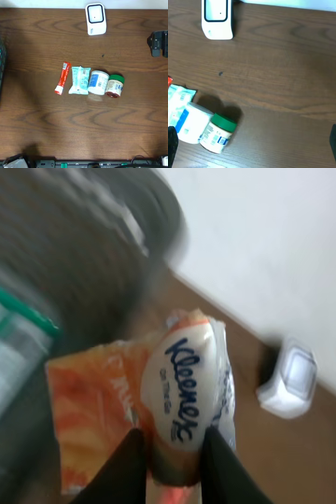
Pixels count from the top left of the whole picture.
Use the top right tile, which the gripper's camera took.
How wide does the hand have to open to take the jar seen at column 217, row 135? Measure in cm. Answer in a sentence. The true width of the jar seen at column 217, row 135 is 6.6 cm.
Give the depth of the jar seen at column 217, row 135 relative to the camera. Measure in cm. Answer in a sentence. From the look of it, the jar seen at column 217, row 135 is 36.5 cm from the camera.
